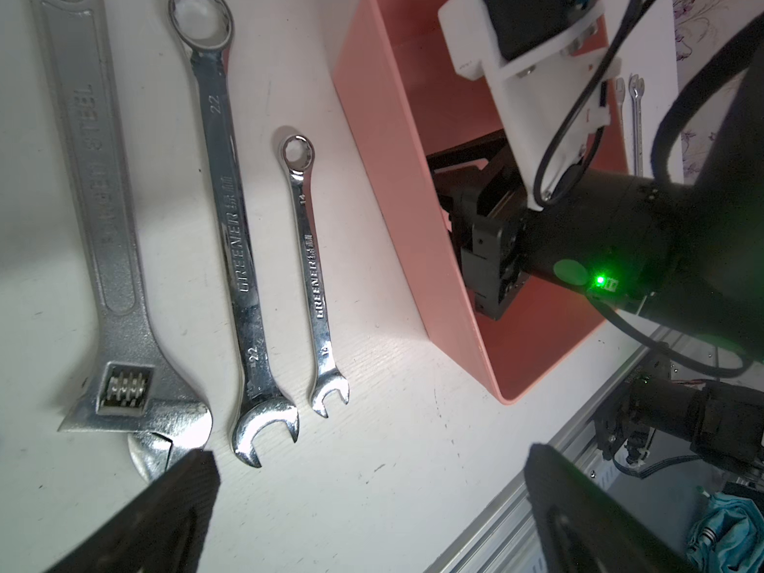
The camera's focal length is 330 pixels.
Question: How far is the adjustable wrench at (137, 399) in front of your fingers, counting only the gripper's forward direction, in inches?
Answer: approximately 2.4 inches

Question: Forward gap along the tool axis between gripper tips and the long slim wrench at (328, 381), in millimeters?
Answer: approximately 110 millimeters

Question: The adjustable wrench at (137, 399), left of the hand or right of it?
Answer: left

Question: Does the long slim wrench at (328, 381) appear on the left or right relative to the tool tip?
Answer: left

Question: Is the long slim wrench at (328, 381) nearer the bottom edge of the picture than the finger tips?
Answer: no

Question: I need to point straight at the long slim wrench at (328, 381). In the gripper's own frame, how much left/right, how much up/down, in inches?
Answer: left by 1.2 inches / down by 3.0 inches

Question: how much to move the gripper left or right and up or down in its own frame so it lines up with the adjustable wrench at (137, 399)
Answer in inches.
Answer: left by 4.8 inches / down by 1.6 inches

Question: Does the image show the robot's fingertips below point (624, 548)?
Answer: no

